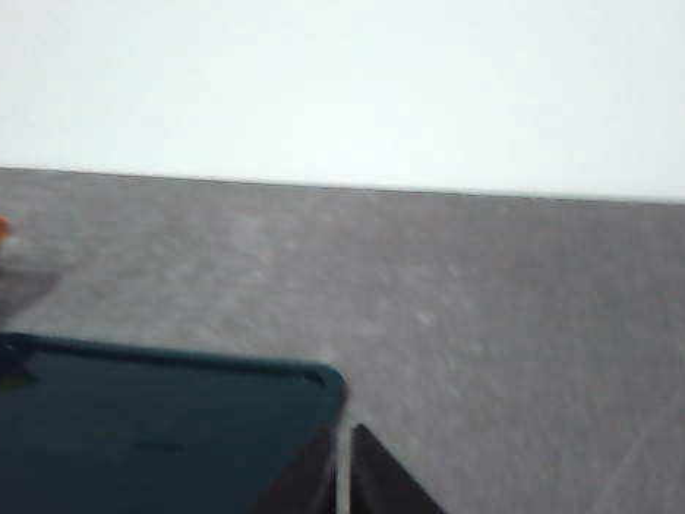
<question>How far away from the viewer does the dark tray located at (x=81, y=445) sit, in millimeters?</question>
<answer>Estimated at 371mm.</answer>
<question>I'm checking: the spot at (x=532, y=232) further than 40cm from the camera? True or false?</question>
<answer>true</answer>
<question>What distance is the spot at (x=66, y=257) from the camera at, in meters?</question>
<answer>Roughly 0.595m from the viewpoint.</answer>
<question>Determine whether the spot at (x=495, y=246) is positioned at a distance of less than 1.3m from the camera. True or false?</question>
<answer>true</answer>
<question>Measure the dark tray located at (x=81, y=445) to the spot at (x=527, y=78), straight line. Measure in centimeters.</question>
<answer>Best guess: 51.6cm.</answer>
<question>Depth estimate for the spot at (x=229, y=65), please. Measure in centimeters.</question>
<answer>Maybe 70.6cm.</answer>
